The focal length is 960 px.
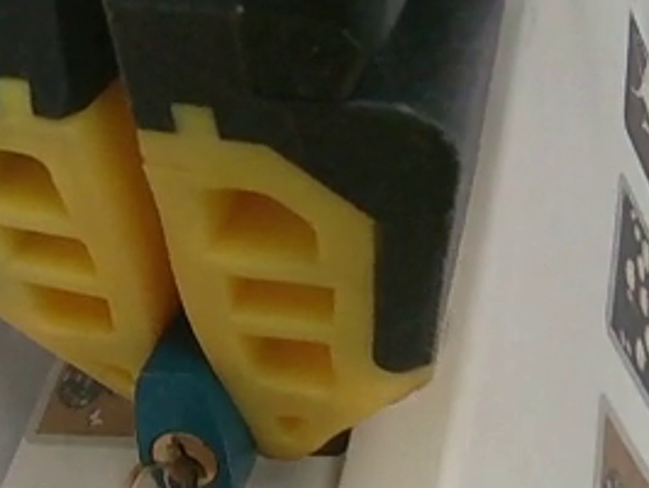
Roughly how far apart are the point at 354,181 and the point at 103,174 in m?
0.025

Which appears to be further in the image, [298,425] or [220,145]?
[298,425]

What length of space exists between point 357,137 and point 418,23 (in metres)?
0.013

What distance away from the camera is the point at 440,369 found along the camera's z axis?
137 mm

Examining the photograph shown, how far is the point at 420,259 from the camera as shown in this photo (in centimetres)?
8.1

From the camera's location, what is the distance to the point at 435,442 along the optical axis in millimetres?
131

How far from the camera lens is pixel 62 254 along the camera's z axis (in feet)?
0.325

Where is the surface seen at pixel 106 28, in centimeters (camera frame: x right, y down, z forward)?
(-1.8, -1.8, 7.7)

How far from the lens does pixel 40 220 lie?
3.61 inches

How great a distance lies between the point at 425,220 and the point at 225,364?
0.037 m

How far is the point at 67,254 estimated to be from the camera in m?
0.099

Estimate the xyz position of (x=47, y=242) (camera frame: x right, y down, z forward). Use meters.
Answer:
(-0.029, 0.000, 0.099)

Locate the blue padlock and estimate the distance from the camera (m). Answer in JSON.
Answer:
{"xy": [181, 420], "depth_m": 0.111}

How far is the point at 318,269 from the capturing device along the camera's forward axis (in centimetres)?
8.6

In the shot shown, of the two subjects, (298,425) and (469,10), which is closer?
(469,10)

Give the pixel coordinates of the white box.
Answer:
(520, 372)

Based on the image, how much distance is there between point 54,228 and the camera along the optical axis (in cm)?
9.2
